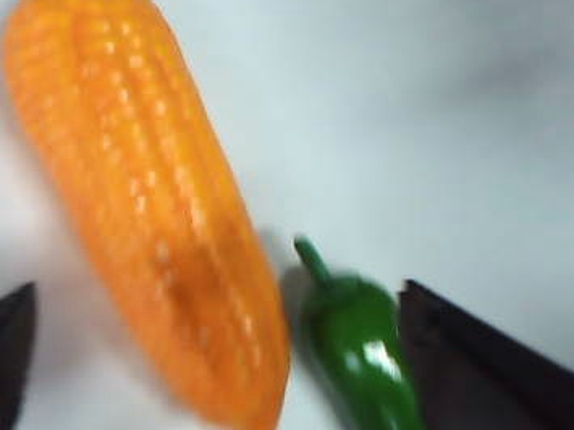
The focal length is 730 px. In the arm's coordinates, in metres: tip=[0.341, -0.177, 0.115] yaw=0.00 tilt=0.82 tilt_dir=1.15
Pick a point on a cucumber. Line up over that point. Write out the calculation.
Cucumber: at (375, 393)
Going straight down, the gripper lands at: (90, 360)
Error right in the picture ≈ 0.074 m
Error up in the picture ≈ -0.009 m
Picture right, in the arm's axes = (cos(yaw), sin(yaw)) = (cos(0.00), sin(0.00)) = (1.000, 0.000)
Picture up, in the arm's axes = (-sin(yaw), cos(yaw)) = (0.000, 1.000)
Move = error right * picture right + error up * picture up = 0.074 * (1.000, 0.000) + (-0.009) * (0.000, 1.000) = (0.074, -0.009) m
New position = tip + move = (0.341, -0.177) + (0.074, -0.009) = (0.415, -0.186) m
Distance to move = sqrt(0.074^2 + (-0.009)^2) = 0.075 m
Already lined up (within 0.02 m)? 0.075 >= 0.02, so no
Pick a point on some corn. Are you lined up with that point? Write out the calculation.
Corn: at (141, 256)
Going straight down, the gripper lands at: (90, 360)
Error right in the picture ≈ 0.002 m
Error up in the picture ≈ 0.022 m
Picture right, in the arm's axes = (cos(yaw), sin(yaw)) = (cos(0.00), sin(0.00)) = (1.000, 0.000)
Picture up, in the arm's axes = (-sin(yaw), cos(yaw)) = (0.000, 1.000)
Move = error right * picture right + error up * picture up = 0.002 * (1.000, 0.000) + 0.022 * (0.000, 1.000) = (0.002, 0.022) m
New position = tip + move = (0.341, -0.177) + (0.002, 0.022) = (0.343, -0.155) m
Distance to move = sqrt(0.002^2 + 0.022^2) = 0.022 m
Lined up (within 0.02 m)? 0.022 >= 0.02, so no
